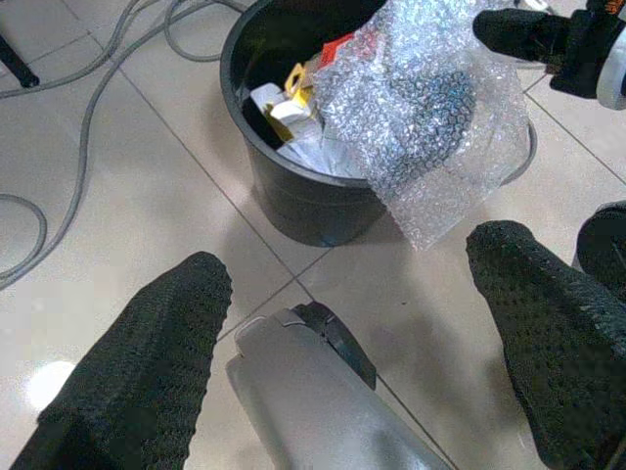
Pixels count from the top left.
Q: Determine the additional camera distance of pixel (448, 428) over pixel (443, 56).
(1) 27.3cm (2) 40.2cm (3) 18.5cm (4) 12.5cm
A: (3)
Q: Out of pixel (7, 66) and pixel (549, 253), which one is the farther away?
(1) pixel (549, 253) (2) pixel (7, 66)
A: (2)
Q: For this image, determine the depth of pixel (418, 148).
(1) 36.2cm (2) 77.0cm (3) 17.0cm
A: (1)
Q: From where the camera sits, does pixel (567, 40) lie nearer than pixel (364, 123)?
(1) Yes (2) No
A: (1)
Q: Estimate how far pixel (418, 148) lies from pixel (448, 428) in the physical scene.
(1) 90.8cm (2) 41.7cm
A: (2)
